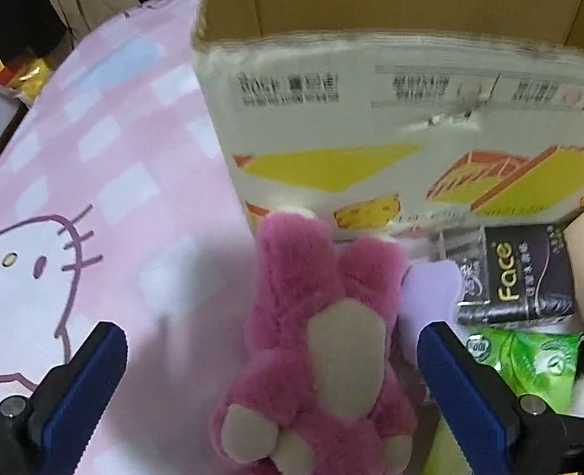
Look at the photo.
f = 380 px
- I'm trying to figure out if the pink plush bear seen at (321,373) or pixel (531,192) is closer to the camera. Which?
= pink plush bear seen at (321,373)
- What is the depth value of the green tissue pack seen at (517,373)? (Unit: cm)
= 11.8
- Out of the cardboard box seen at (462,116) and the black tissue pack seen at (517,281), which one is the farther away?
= black tissue pack
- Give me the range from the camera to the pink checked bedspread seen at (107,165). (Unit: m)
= 0.225
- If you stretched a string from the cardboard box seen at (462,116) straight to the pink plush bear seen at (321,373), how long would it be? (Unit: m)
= 0.091
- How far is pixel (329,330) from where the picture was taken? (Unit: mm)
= 124
